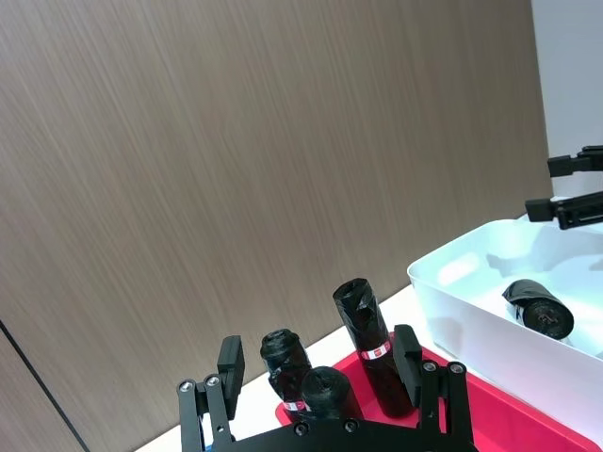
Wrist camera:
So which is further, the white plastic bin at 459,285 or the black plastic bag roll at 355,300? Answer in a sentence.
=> My answer is the white plastic bin.
